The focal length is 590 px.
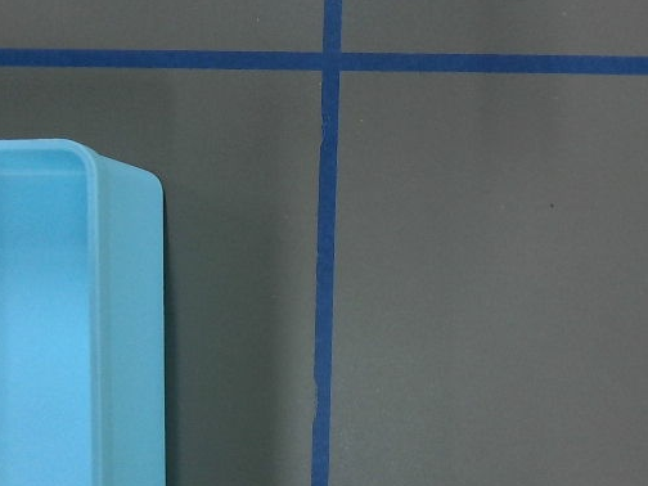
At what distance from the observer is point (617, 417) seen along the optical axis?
34.3 cm

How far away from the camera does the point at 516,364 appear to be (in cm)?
34.5

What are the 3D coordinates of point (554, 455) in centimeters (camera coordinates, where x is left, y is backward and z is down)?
(-13.5, -34.7, 12.4)

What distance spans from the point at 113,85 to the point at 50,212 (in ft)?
0.274

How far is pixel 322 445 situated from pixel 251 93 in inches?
8.32

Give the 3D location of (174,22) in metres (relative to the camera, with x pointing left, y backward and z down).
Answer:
(0.087, -0.343, -0.128)

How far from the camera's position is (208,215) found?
1.148 ft

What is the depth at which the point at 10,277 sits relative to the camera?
1.175 feet

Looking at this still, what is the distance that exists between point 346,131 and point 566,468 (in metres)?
0.235

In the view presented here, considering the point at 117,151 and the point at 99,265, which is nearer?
the point at 99,265

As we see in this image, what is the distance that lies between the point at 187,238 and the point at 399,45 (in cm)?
16.7

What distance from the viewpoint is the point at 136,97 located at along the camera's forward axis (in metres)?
0.348

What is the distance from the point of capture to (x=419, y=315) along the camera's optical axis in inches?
13.63

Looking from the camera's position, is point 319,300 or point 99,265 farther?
point 319,300

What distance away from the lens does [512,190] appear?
0.337 meters

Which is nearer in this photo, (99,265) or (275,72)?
(99,265)

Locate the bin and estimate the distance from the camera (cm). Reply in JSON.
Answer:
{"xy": [125, 340], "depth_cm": 28.2}

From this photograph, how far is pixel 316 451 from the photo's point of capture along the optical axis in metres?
0.357
